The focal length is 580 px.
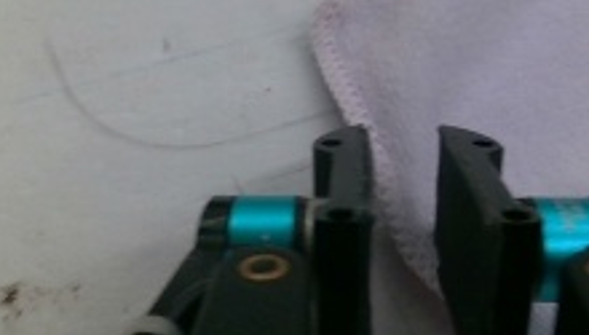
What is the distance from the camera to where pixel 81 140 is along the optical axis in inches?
4.60

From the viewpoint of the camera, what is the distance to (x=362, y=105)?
10.9cm

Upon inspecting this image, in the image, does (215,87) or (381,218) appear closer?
(381,218)

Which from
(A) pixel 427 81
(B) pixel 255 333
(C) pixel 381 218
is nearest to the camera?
(B) pixel 255 333

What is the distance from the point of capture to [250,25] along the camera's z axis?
0.14 m

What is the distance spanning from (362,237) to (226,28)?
78 millimetres

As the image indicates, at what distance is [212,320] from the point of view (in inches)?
2.39

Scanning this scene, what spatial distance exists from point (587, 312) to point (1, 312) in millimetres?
89

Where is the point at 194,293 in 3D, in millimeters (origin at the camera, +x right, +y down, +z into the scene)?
(-12, 15, 71)

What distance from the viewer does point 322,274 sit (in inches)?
2.92

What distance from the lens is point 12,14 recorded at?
13.1cm

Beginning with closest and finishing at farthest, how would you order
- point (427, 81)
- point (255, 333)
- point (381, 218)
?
1. point (255, 333)
2. point (381, 218)
3. point (427, 81)

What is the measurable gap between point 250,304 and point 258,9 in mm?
92

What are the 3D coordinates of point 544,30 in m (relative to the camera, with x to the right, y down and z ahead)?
(0.062, -0.034, 0.137)

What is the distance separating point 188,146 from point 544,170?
7.0cm

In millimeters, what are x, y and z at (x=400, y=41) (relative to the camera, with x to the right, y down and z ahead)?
(23, -27, 124)

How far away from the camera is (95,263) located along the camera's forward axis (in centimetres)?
10.5

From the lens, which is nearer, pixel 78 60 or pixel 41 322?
pixel 41 322

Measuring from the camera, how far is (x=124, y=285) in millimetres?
103

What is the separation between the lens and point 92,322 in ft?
0.33

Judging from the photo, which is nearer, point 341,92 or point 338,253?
point 338,253

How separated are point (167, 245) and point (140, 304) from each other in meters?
0.01

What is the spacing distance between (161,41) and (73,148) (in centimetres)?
3.1
